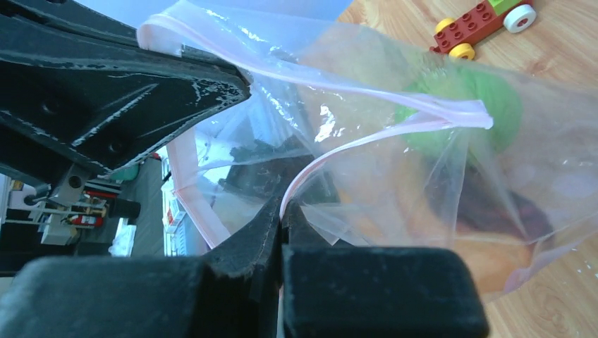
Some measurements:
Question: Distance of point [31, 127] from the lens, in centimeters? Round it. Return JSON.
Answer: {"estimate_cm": 12}

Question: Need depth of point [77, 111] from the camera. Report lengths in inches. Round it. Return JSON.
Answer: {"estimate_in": 5}

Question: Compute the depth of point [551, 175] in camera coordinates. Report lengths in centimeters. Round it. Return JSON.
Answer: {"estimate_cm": 28}

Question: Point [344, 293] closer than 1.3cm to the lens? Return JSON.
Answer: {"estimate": false}

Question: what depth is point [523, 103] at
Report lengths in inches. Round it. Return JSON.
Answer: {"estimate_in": 12}

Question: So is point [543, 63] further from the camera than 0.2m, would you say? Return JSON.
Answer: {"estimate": true}

